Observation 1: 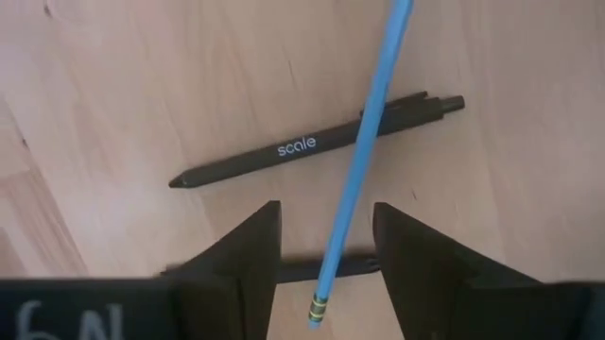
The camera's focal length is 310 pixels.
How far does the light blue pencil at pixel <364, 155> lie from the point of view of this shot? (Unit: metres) About 0.136 meters.
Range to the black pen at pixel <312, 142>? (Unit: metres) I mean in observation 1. I'd estimate 0.142 meters.
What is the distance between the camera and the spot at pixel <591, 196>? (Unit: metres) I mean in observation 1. I'd estimate 0.134 meters.
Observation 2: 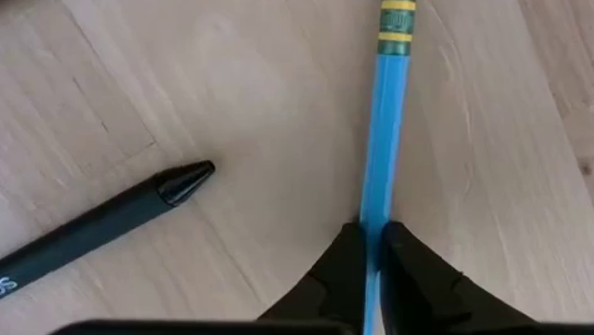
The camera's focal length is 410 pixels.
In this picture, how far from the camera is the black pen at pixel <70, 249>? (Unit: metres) About 0.114 meters from the camera.
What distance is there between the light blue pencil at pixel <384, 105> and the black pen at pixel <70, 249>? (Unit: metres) Around 0.091 meters.
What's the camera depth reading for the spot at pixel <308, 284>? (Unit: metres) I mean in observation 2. Around 0.070 meters.
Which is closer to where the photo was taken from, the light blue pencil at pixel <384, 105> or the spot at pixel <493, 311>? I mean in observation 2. The spot at pixel <493, 311> is in front.
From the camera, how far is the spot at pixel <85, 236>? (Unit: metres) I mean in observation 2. The spot at pixel <85, 236> sits about 0.112 meters away.
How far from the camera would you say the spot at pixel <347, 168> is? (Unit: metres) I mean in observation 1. Estimated at 0.150 meters.
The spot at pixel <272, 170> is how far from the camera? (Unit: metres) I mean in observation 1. The camera is 0.156 meters from the spot at pixel <272, 170>.
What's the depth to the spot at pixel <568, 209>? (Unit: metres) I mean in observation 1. Its depth is about 0.137 meters.
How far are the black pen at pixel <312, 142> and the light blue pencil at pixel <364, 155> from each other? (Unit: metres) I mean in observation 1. Roughly 0.024 meters in a straight line.
